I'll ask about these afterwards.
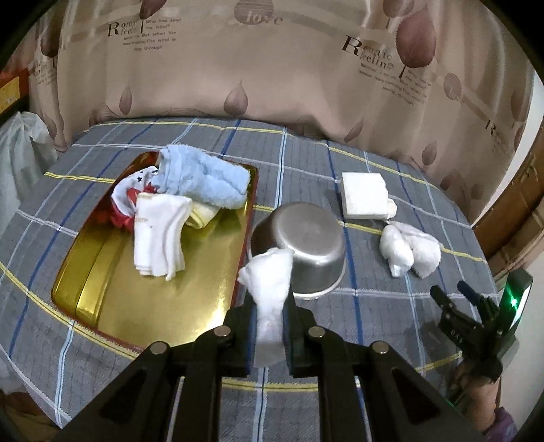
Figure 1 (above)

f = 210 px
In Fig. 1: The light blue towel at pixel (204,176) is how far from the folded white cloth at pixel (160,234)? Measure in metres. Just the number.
0.082
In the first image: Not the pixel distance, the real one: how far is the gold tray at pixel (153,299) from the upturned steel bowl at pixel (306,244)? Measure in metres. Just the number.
0.165
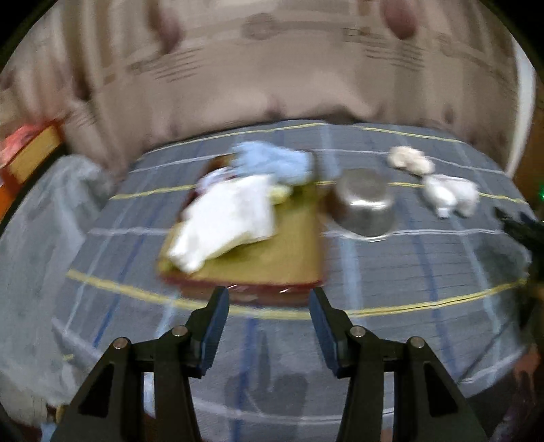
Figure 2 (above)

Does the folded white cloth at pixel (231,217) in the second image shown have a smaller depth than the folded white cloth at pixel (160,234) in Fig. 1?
no
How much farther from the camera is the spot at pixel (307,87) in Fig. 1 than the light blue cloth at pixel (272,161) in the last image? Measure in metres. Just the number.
0.084
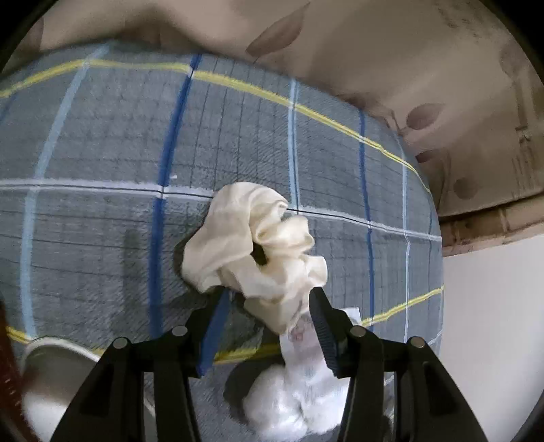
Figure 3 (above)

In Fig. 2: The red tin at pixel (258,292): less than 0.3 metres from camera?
yes
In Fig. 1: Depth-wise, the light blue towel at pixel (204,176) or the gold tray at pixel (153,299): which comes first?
gold tray
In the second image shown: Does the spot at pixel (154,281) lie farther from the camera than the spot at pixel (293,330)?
yes
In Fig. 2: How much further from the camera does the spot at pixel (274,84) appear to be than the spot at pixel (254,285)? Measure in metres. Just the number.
0.237
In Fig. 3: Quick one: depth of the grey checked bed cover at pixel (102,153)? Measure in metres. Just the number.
0.097
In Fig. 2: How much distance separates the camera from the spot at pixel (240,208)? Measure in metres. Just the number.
0.224
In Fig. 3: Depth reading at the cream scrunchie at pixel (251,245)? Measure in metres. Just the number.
0.114
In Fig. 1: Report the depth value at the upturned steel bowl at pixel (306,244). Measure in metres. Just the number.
0.208
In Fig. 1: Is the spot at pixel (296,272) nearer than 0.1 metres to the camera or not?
no
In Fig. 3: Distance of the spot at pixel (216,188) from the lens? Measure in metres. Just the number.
0.135
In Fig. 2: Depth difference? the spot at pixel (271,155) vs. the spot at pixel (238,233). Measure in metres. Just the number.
0.062
